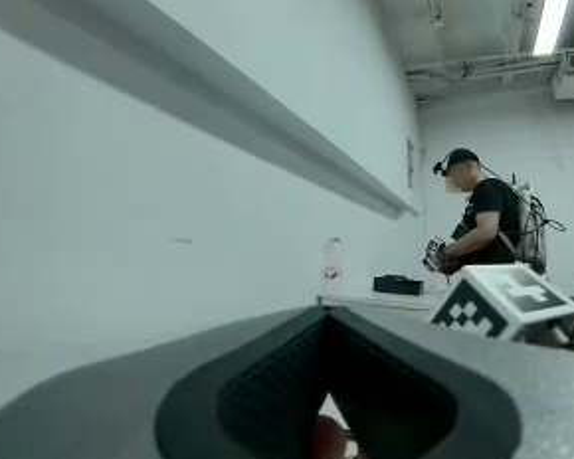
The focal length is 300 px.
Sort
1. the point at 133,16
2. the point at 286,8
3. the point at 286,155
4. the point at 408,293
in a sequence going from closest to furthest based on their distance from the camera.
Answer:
the point at 133,16 < the point at 286,8 < the point at 286,155 < the point at 408,293

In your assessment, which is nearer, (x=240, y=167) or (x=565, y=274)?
(x=240, y=167)

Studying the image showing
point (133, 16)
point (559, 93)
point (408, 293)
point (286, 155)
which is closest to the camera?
point (133, 16)

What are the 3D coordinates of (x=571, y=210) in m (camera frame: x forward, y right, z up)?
(2.596, 3.234, 0.033)

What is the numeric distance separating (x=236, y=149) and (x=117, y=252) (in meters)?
0.517

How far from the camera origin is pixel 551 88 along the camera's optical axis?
261.0cm

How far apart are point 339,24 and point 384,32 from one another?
1.250m

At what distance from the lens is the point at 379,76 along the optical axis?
2006 mm

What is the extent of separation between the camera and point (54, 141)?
1.726ft

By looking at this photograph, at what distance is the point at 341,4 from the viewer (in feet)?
4.513

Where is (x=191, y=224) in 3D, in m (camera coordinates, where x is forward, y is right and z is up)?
(0.868, -0.278, 0.009)

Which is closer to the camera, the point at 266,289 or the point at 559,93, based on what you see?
the point at 266,289

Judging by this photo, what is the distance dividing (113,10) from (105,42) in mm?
80

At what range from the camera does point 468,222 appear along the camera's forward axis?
54.74 inches

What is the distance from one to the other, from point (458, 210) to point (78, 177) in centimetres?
371.9

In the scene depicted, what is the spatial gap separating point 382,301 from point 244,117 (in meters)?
1.057

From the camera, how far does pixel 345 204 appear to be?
1.837 meters

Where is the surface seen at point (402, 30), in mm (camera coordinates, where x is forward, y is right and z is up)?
(2343, 1123, 1916)

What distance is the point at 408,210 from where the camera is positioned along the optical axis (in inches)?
128.50

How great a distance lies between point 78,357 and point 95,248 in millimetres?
234

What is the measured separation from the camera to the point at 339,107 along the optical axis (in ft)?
4.477

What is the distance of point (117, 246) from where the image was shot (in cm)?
68.1

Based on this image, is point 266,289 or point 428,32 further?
point 428,32
